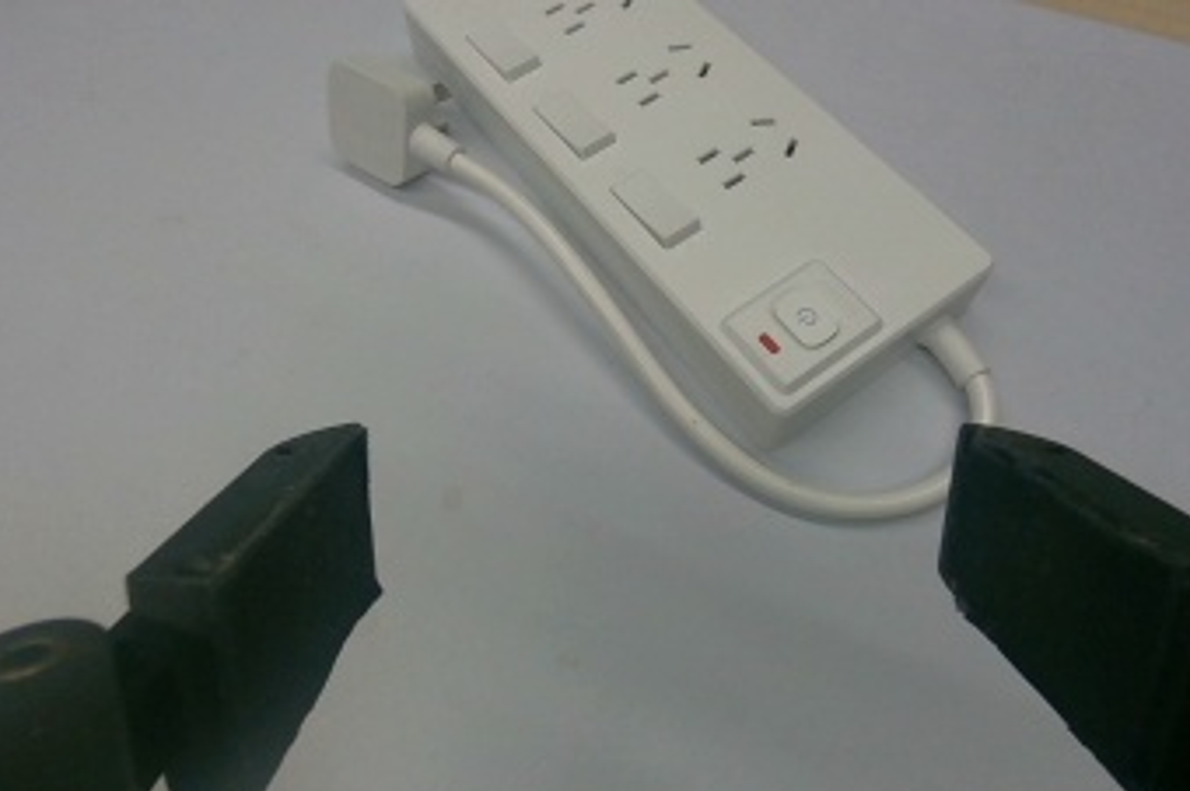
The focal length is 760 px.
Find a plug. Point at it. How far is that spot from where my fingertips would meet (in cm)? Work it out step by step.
Where the fingertips would meet: at (646, 463), depth ≈ 11.2 cm
Plug: at (379, 120), depth ≈ 25.4 cm
Forward = object depth - fingertip depth = 25.4 - 11.2 = 14.2 cm
Right of the fingertips ≈ -7.8 cm
Down from the fingertips ≈ -10.6 cm
Straight-line distance = √(forward² + right² + down²) = √(14.2² + (-7.8)² + (-10.6)²) = 19.4 cm
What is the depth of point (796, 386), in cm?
20.7
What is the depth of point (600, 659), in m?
0.204
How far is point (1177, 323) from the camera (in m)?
0.238
